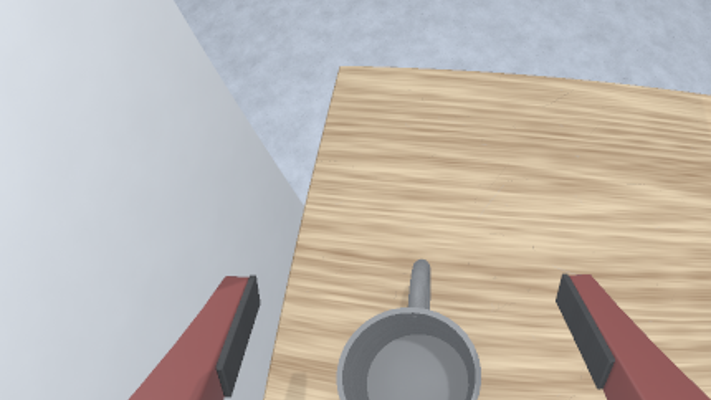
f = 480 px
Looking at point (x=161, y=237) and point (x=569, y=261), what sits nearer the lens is point (x=569, y=261).
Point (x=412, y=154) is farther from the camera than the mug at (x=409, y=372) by 73 millimetres.
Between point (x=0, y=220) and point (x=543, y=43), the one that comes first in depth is point (x=0, y=220).
